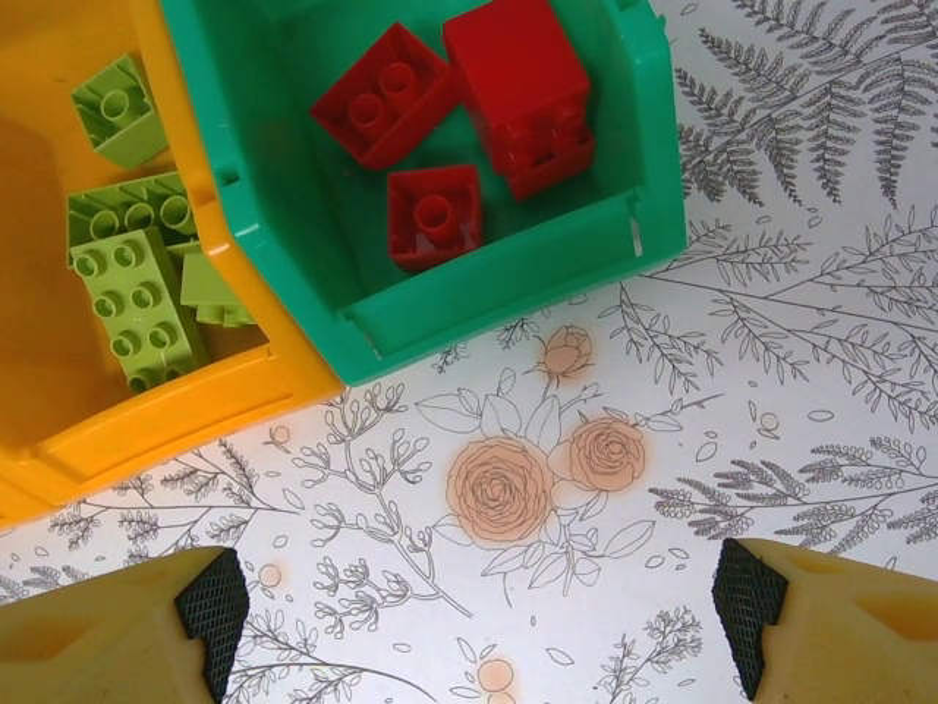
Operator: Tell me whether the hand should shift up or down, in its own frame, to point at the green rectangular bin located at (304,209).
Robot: Up.
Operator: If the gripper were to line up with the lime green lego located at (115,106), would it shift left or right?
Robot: Left.
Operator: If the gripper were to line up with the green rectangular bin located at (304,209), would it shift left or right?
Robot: Left.
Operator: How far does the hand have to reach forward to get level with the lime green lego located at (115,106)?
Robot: 18.9cm.
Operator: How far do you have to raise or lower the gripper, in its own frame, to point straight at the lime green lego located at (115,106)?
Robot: Up: 6.5cm.
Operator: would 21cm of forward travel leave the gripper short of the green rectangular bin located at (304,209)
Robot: No.
